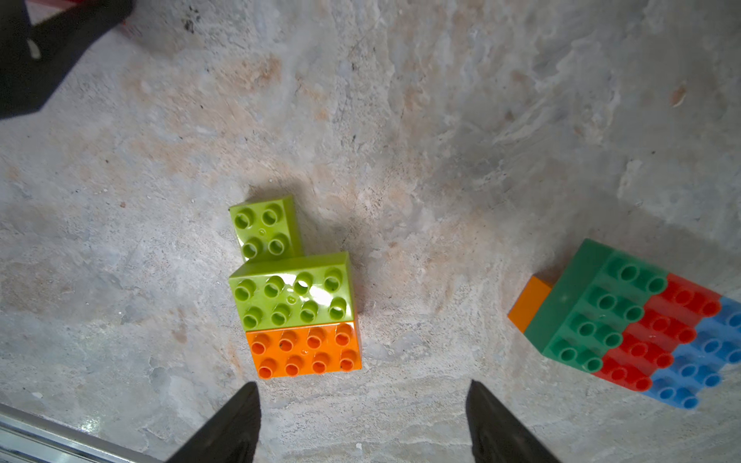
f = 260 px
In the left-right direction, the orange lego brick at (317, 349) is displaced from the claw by 2.5 centimetres to the left.
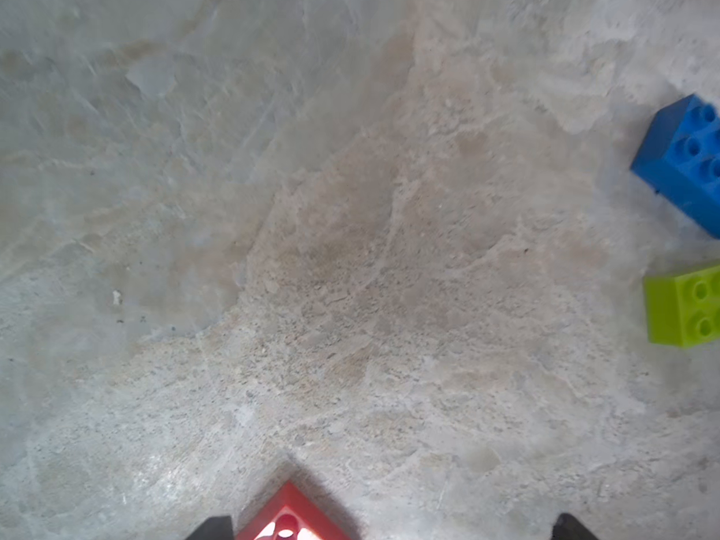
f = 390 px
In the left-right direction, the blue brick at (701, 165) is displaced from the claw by 14.0 centimetres to the right.
